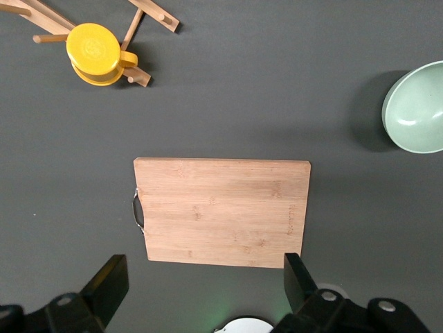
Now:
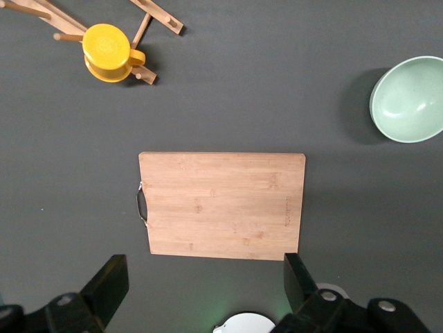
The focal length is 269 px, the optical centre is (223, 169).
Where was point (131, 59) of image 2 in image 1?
[122, 61]
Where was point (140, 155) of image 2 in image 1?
[135, 161]
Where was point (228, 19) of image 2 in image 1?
[228, 15]
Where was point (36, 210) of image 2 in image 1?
[28, 215]
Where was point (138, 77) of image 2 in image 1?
[130, 80]
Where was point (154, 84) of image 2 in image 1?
[149, 86]
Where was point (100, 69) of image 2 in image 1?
[87, 73]
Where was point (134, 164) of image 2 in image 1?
[129, 170]
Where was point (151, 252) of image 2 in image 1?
[149, 258]
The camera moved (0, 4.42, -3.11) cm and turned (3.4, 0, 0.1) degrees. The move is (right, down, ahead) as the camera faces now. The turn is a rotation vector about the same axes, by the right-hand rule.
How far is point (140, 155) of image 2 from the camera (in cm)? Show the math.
Match in image 1: (135, 161)
Lens distortion: small
Without the rotation = (135, 161) rotated by (-3.4, 0, -0.1) degrees = (135, 177)
Shift in y = 177 - 155 = 22 px
Pixels from centre = 177 - 169 = 8 px
Depth = (focal length · move down - pixels from centre · move ahead) / shift = (269 · 4.42 - 8 · (-3.11)) / 22 = (1188.98 - (-24.88)) / 22 = 1213.86 / 22 = 55.2 cm
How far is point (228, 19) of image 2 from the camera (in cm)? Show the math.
Match in image 1: (228, 15)
Lens distortion: small
Without the rotation = (228, 15) rotated by (-3.4, 0, -0.1) degrees = (228, 36)
Shift in y = 36 - 19 = 17 px
Pixels from centre = 36 - 169 = -133 px
Depth = (focal length · move down - pixels from centre · move ahead) / shift = (269 · 4.42 - (-133) · (-3.11)) / 17 = (1188.98 - 413.63) / 17 = 775.35 / 17 = 45.6 cm
